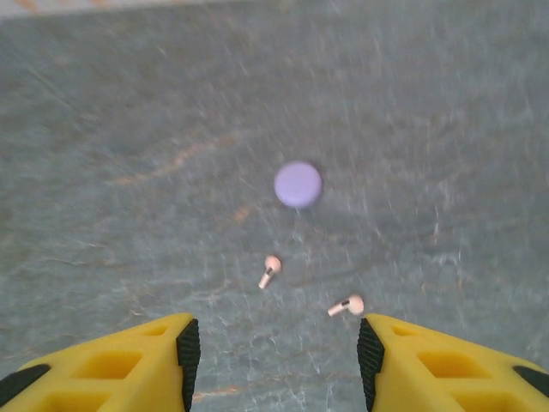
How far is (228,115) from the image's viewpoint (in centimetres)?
41.9

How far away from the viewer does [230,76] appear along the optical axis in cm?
44.2

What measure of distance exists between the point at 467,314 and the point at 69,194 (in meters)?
0.463

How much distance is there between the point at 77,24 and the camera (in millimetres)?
557

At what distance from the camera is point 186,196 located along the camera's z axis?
38.7 cm

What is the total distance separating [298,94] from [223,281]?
23.7 cm

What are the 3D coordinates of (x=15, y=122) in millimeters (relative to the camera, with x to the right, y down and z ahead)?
(-392, -121, 497)

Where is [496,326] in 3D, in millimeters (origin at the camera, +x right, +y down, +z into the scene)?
(183, 103, 278)

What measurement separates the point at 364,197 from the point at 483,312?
0.144 meters

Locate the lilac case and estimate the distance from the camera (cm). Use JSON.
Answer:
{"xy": [298, 184], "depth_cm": 34.2}

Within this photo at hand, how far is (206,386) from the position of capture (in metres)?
0.307

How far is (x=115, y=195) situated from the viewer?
0.409m

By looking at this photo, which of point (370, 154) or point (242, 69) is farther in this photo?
point (242, 69)

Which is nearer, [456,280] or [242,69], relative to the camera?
[456,280]

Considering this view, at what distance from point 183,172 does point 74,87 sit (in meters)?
0.255

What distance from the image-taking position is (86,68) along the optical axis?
0.511 m

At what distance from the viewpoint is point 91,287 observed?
0.368m

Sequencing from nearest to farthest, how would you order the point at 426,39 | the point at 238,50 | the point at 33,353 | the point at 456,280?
1. the point at 456,280
2. the point at 33,353
3. the point at 426,39
4. the point at 238,50
